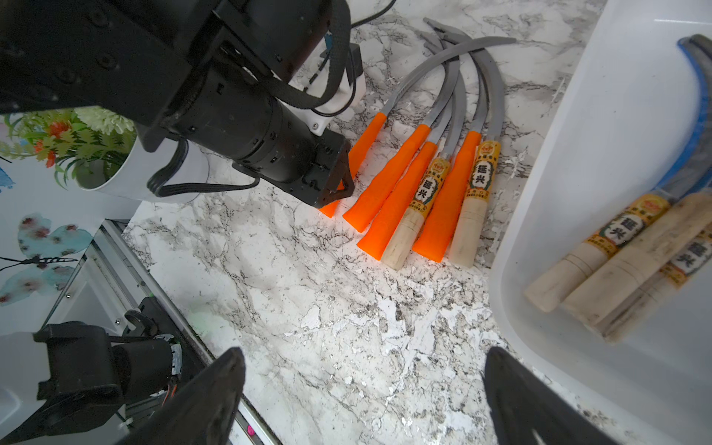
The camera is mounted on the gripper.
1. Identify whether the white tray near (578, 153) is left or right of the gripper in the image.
Right
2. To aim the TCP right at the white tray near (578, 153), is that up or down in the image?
Up
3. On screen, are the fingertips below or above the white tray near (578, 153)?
Below
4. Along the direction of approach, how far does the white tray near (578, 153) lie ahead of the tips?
Around 19.2 cm
